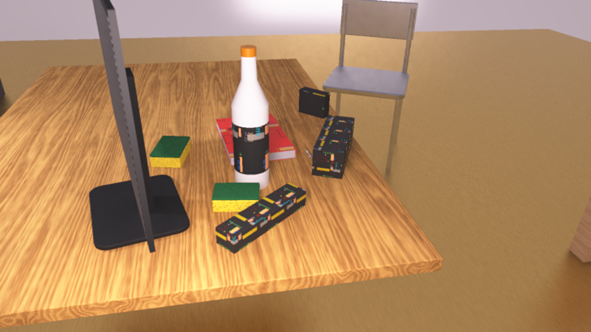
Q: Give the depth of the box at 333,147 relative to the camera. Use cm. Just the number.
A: 99.8
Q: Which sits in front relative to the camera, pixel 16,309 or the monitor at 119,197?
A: pixel 16,309
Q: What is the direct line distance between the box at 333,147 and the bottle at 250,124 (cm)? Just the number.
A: 21.3
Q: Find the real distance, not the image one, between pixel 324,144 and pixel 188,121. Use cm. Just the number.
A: 46.6
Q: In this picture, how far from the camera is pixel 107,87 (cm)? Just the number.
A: 151.5
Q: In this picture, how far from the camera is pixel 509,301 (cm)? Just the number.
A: 165.7
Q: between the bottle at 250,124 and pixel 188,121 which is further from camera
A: pixel 188,121
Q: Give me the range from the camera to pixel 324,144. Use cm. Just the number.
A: 100.9
